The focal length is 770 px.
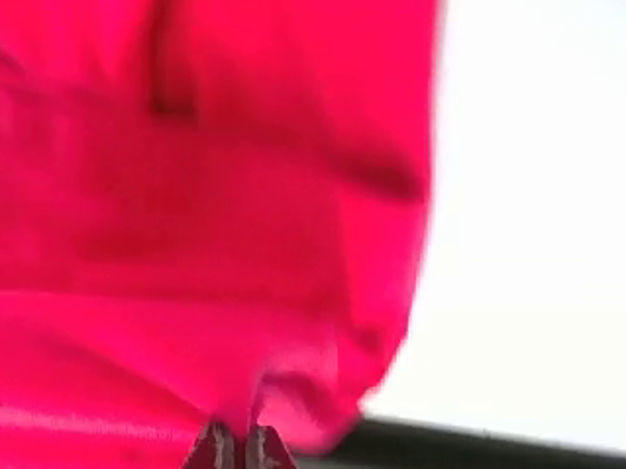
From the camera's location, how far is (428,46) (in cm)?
20.5

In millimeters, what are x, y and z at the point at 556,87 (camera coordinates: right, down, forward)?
(59, -35, 197)

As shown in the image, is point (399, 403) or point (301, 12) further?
point (399, 403)

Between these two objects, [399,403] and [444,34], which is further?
[399,403]

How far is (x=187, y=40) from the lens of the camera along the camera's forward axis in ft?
0.760

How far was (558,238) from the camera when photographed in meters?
0.224

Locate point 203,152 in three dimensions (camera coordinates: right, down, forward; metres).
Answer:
(-0.035, -0.026, 0.244)

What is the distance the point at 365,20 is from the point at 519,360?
124 mm

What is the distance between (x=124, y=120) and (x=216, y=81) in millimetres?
39

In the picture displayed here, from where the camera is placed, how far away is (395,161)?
0.753ft

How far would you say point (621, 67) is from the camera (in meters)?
0.186

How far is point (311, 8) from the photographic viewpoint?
0.209m

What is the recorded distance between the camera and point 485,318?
256mm

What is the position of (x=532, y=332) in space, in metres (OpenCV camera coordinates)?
(0.070, 0.032, 0.250)

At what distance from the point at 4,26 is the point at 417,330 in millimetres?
175

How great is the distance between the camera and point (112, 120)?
25.5cm

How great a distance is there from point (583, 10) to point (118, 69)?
13.8 centimetres

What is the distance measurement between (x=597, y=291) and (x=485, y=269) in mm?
33

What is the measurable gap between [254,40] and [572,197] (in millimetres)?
97

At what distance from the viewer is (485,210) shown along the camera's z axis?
22.9 cm
